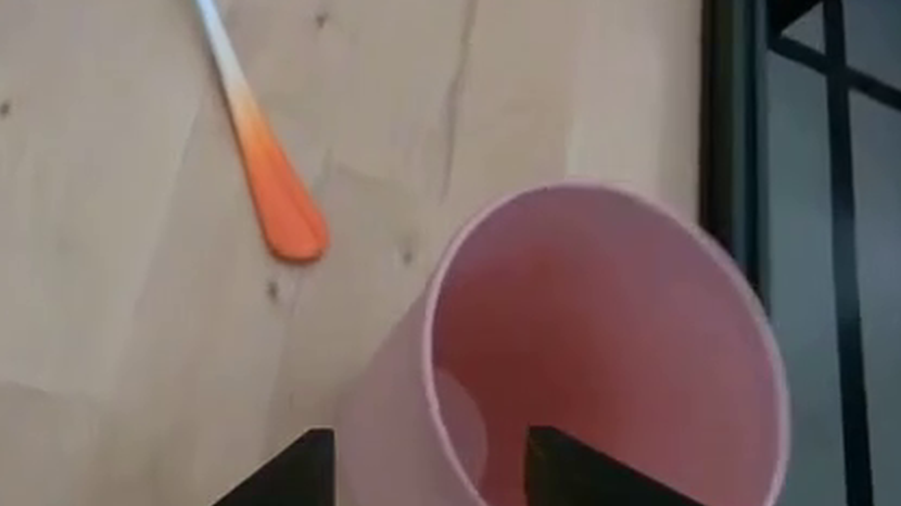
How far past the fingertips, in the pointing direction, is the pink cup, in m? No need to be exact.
0.07 meters
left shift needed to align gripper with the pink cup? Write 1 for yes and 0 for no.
0
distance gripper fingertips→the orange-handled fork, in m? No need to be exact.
0.14 meters
